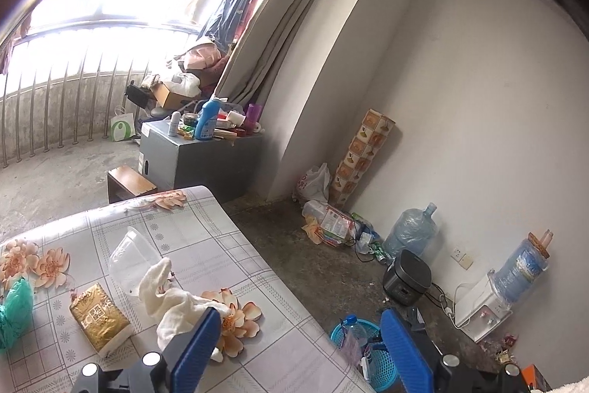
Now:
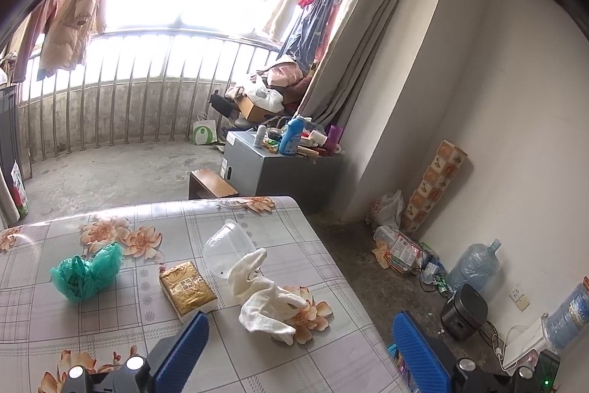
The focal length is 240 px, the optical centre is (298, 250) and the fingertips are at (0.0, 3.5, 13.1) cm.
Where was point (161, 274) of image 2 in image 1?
[71, 304]
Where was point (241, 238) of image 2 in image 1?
[144, 246]
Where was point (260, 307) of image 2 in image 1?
[175, 328]
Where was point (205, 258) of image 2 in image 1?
[112, 276]
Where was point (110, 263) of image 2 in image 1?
[21, 302]
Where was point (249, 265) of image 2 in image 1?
[155, 279]
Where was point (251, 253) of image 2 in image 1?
[155, 265]
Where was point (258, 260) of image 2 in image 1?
[163, 273]
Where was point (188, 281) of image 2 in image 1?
[97, 308]
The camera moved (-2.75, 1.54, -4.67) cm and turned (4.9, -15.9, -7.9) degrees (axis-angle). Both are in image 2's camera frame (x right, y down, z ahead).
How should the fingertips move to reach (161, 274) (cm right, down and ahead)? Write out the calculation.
In image 1: (71, 304)
Lens distortion: too large to triangulate
Estimated depth ≈ 28.0 cm
Right of the camera ≈ -18.1 cm
Down from the camera ≈ 3.1 cm
From the fingertips = (right, down, depth) - fingertips = (-18.1, 3.1, 28.0) - (0.0, 3.5, 13.1) = (-18.1, -0.4, 14.9) cm
Between the fingers? no
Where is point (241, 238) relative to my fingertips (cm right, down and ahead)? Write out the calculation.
In image 1: (144, 246)
Lens distortion: too large to triangulate
Estimated depth ≈ 31.2 cm
Right of the camera ≈ -7.6 cm
Down from the camera ≈ -1.6 cm
From the fingertips = (right, down, depth) - fingertips = (-7.6, -1.6, 31.2) - (0.0, 3.5, 13.1) = (-7.6, -5.1, 18.1) cm
Between the fingers? no
